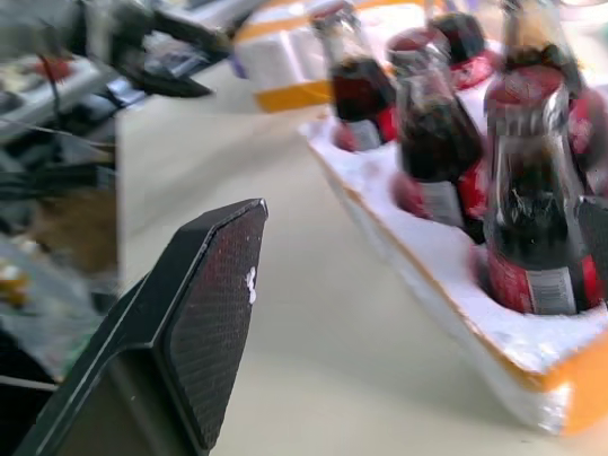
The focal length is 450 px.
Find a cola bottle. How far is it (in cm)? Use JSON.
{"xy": [362, 90], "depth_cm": 29.4}
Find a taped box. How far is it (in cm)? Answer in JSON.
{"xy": [557, 369], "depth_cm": 16.1}
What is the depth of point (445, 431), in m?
0.240
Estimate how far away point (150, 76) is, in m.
0.410
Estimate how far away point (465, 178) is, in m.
0.233
